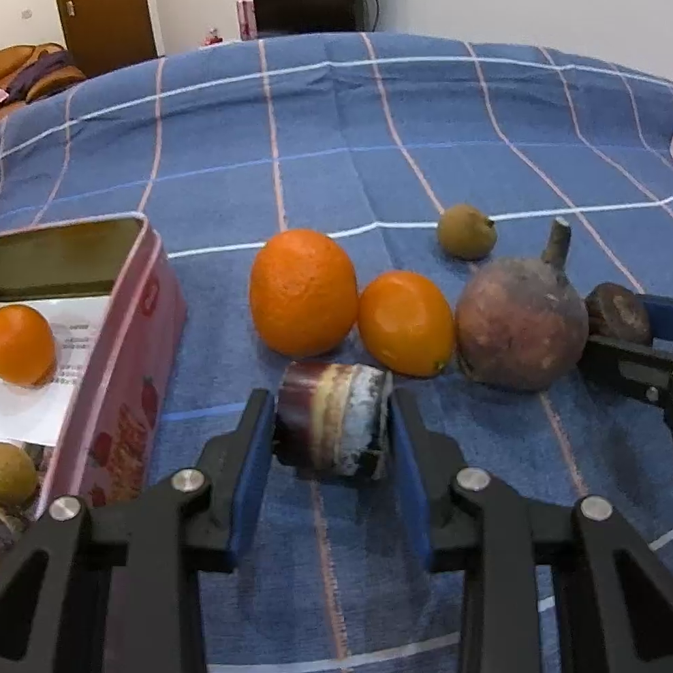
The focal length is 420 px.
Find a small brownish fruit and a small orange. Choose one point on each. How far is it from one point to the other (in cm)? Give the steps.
Small brownish fruit: at (522, 320), depth ≈ 12.1 cm
Small orange: at (404, 317), depth ≈ 14.0 cm
Gap in the image plane ≈ 3.5 cm
Depth gap = 14.0 − 12.1 = 1.9 cm
Straight-line distance = √(gap in the image plane² + depth gap²) = √(3.5² + 1.9²) = 4.0 cm
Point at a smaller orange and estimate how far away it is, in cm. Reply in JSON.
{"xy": [15, 339], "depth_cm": 13.7}
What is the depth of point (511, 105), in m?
0.303
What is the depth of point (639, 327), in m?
0.131
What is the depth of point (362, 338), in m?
0.149
